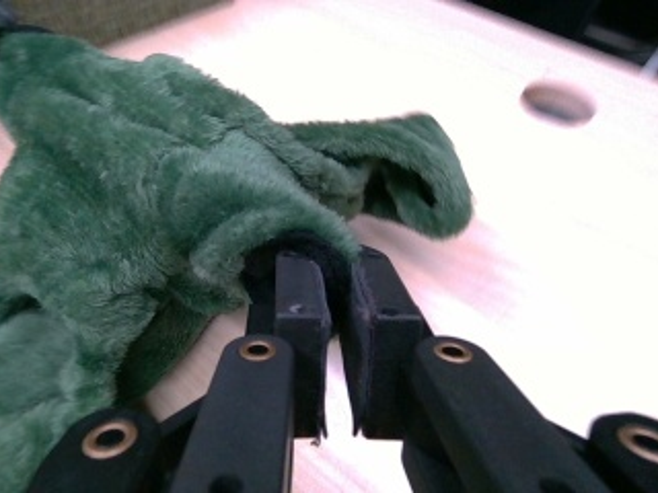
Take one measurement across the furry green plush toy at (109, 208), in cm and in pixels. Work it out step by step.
True size ~ 13.8 cm
Endpoints: (7, 35), (190, 345)
Size in the image = sqrt((190 - 7)**2 + (345 - 35)**2) = 360 px
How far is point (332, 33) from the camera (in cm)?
38.8
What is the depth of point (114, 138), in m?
0.13
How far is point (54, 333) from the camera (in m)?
0.18
